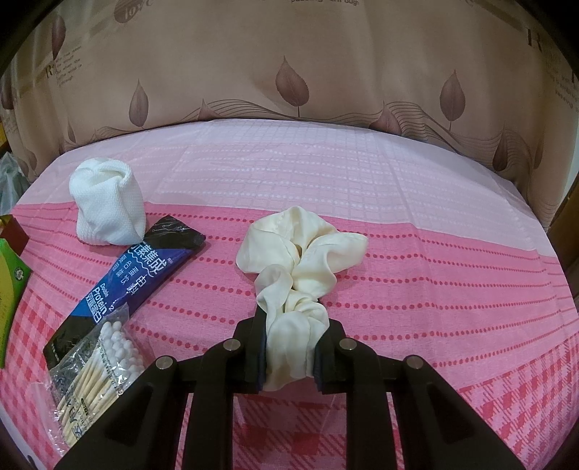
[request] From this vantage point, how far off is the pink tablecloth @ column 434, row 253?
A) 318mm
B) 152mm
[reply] B)
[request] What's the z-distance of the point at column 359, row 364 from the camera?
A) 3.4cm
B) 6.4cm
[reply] B)
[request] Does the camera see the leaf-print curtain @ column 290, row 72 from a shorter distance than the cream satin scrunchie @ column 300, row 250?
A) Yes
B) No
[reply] B)
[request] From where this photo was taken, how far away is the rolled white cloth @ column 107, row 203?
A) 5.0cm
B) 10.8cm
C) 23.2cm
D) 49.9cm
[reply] B)
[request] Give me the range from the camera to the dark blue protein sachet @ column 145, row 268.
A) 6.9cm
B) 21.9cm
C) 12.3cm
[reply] C)
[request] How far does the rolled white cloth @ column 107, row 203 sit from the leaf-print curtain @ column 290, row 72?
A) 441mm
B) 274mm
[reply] B)
